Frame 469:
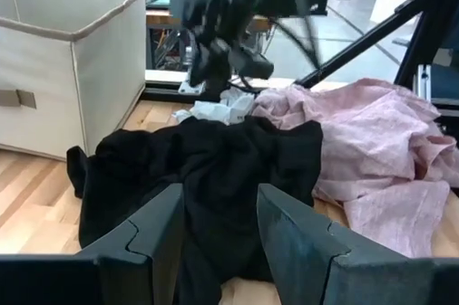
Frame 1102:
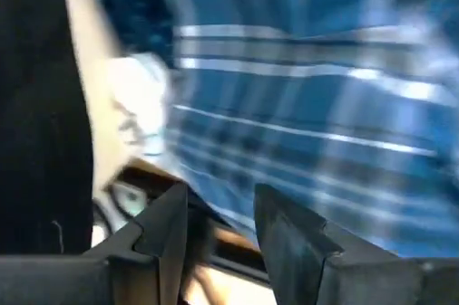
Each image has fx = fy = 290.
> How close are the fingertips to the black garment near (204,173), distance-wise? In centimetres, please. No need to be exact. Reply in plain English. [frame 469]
23 cm, roughly.
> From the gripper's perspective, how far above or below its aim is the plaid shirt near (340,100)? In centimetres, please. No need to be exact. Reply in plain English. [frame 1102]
Jog 3 cm up.
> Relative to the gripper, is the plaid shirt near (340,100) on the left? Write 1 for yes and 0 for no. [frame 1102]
0
